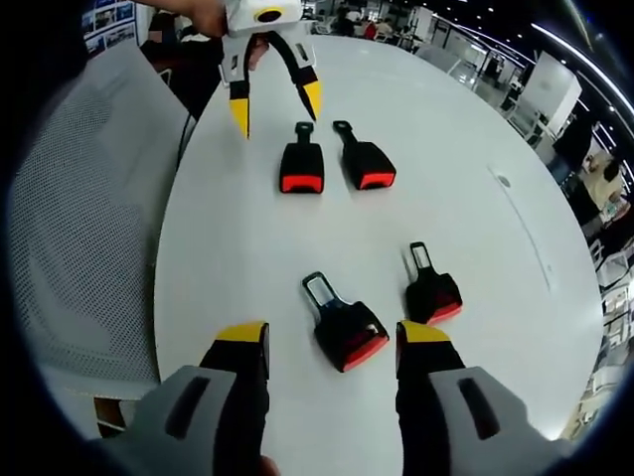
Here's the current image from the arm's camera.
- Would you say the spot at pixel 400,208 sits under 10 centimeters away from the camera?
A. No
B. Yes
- A
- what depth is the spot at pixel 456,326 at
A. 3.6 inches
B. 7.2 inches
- B
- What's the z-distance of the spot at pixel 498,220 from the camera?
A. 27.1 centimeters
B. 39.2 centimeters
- A
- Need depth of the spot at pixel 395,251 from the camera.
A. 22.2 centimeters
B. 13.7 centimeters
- A
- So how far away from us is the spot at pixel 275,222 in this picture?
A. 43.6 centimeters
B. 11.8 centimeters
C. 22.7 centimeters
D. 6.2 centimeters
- C
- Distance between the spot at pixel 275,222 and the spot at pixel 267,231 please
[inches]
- 0.5 inches
